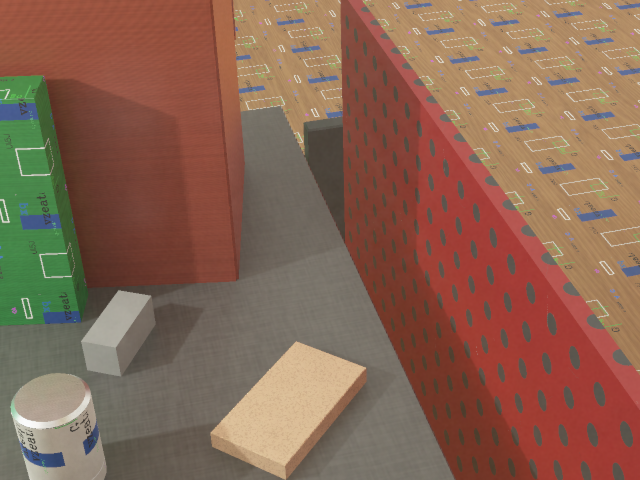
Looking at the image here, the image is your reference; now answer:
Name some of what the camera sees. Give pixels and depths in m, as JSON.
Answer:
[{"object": "can", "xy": [58, 429], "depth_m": 0.951}, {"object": "box", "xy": [289, 409], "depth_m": 1.077}]

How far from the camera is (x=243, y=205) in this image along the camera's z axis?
56.58 inches

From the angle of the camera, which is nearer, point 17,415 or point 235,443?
point 17,415

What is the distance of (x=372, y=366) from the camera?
1.159m

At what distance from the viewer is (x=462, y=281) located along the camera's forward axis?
124.0 centimetres

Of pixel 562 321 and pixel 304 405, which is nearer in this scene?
pixel 562 321

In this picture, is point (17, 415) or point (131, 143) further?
point (131, 143)

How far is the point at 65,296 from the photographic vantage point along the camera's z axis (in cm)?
121.4

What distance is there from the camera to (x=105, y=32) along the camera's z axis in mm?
1100

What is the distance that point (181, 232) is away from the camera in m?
1.250

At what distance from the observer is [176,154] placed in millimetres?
1188

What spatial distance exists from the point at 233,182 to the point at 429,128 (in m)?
0.249

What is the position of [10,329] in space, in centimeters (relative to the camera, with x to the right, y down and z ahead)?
(-36.7, 10.6, 123.1)

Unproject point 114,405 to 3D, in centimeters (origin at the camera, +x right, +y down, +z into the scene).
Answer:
(-22.2, 17.9, 112.0)

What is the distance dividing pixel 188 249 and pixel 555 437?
494 mm

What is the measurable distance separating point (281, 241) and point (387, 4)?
2965 mm

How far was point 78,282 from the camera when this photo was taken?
123.1cm

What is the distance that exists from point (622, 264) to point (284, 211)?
1523mm
